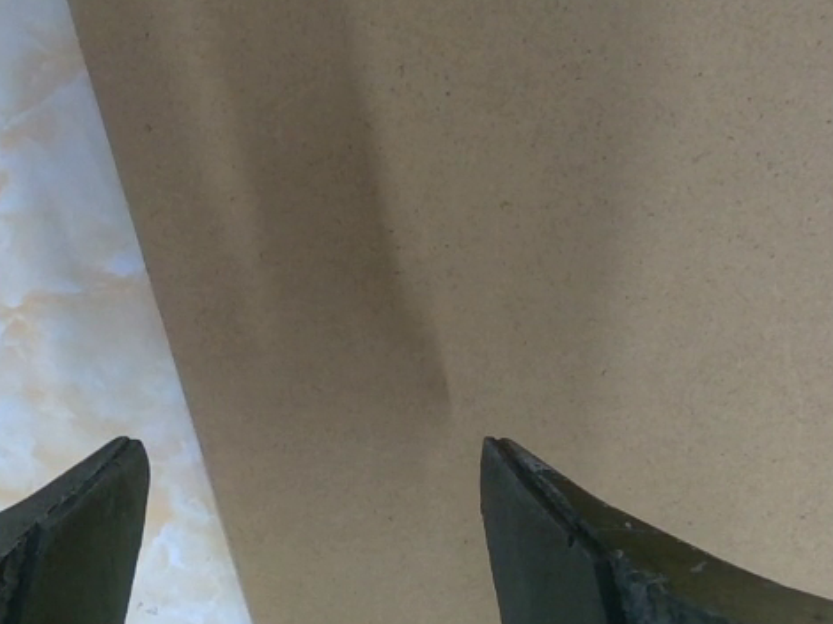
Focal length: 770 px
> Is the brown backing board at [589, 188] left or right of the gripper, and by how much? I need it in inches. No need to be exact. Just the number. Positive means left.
-2
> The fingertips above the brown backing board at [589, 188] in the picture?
No
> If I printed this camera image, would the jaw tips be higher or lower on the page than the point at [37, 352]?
Lower
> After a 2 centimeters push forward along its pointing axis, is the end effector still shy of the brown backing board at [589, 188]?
Yes
